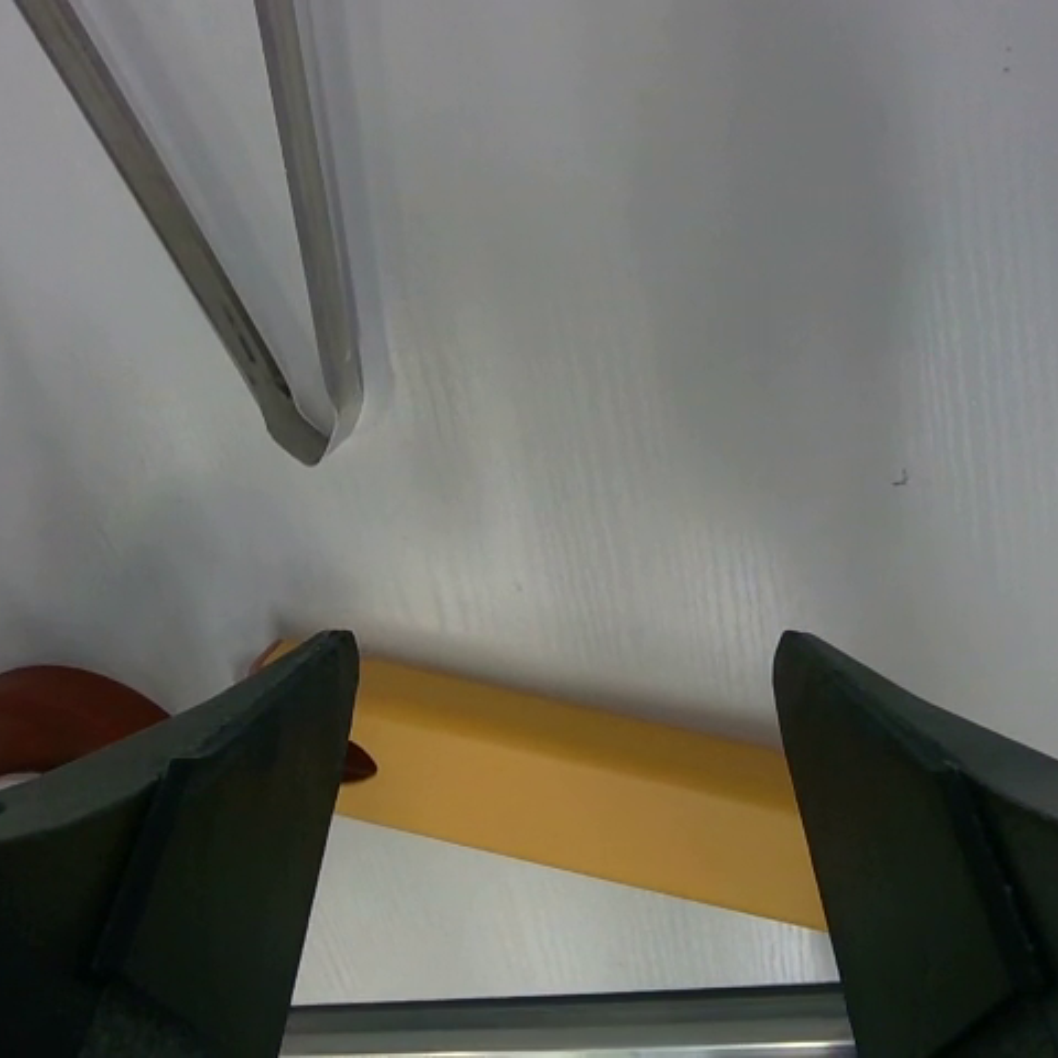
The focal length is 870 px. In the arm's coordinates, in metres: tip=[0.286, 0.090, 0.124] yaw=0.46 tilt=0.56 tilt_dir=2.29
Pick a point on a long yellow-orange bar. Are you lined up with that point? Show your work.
Long yellow-orange bar: at (527, 776)
Spot straight below the gripper: (627, 482)
Offset right in the picture ≈ -0.027 m
Offset up in the picture ≈ -0.088 m
Picture right, in the arm's axes = (cos(yaw), sin(yaw)) = (cos(0.46), sin(0.46)) = (0.896, 0.444)
Picture up, in the arm's axes = (-sin(yaw), cos(yaw)) = (-0.444, 0.896)
Move = offset right × picture right + offset up × picture up = -0.027 × (0.896, 0.444) + (-0.088) × (-0.444, 0.896) = (0.015, -0.091) m
Target = tip + move = (0.286, 0.090) + (0.015, -0.091) = (0.301, -0.001) m
Length of the move = √(0.015² + (-0.091)²) = 0.092 m
Lined up (within 0.02 m)? 0.092 ≥ 0.02, so no
